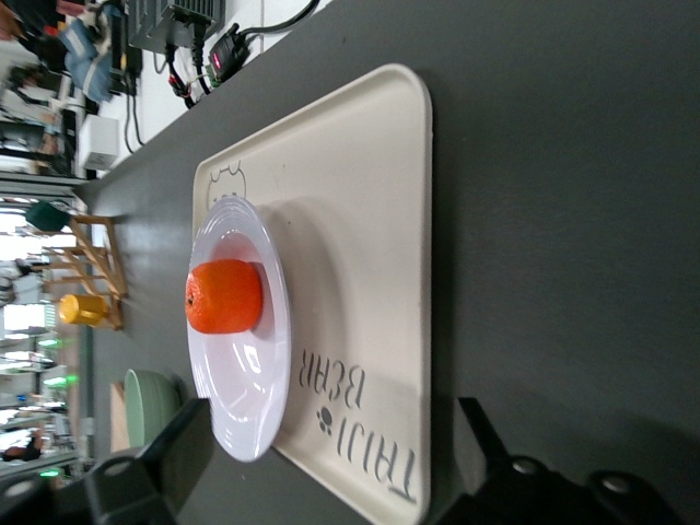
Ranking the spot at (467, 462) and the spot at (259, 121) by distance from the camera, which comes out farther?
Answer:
The spot at (259, 121).
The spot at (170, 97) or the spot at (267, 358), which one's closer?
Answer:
The spot at (267, 358).
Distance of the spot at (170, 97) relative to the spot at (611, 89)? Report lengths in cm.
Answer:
68.5 cm.
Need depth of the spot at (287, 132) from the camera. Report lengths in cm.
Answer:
34.5 cm.
